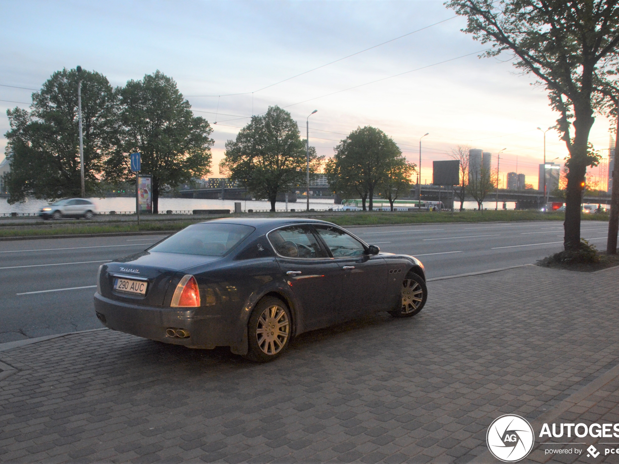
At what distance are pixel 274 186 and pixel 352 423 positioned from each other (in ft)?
188

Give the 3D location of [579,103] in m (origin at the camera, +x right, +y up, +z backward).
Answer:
(6.88, 3.28, -12.39)

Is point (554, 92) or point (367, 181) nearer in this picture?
point (554, 92)

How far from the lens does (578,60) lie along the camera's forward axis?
12.6 m

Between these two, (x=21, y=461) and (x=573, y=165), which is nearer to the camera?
(x=21, y=461)

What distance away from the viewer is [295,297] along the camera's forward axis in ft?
16.9

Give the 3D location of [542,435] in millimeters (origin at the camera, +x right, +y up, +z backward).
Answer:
(1645, -1432, -3433)

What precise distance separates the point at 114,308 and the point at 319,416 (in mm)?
2336

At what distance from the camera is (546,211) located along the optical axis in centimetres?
6346

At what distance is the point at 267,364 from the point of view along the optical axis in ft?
16.1

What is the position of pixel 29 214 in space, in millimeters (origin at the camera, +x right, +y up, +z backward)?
(-24416, 1518, -42834)

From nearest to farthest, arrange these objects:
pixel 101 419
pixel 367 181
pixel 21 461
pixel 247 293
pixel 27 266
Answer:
pixel 21 461
pixel 101 419
pixel 247 293
pixel 27 266
pixel 367 181

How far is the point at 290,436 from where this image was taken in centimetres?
341

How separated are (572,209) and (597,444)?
1096cm

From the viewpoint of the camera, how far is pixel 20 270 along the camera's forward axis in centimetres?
1087

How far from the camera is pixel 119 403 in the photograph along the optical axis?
3.95m

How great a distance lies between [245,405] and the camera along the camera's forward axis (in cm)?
393

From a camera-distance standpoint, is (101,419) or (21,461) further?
(101,419)

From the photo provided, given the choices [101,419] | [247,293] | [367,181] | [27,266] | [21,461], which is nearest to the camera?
[21,461]

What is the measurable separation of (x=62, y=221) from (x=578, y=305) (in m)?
27.9

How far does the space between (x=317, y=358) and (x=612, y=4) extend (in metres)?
11.8

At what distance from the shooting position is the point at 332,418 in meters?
3.70

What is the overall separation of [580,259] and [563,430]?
10.1 m
